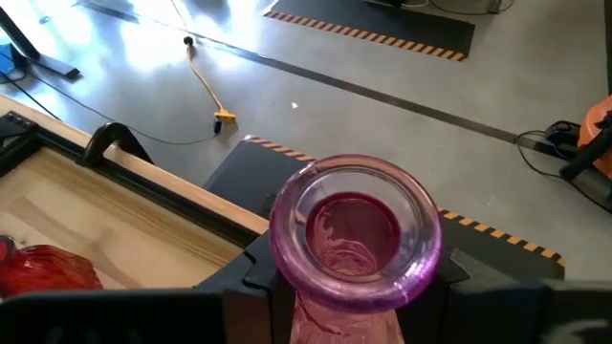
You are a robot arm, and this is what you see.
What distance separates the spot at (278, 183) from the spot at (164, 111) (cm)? Approximately 86 centimeters.
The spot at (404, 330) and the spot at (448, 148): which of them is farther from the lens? The spot at (448, 148).
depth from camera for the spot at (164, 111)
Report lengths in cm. Approximately 176 centimeters.
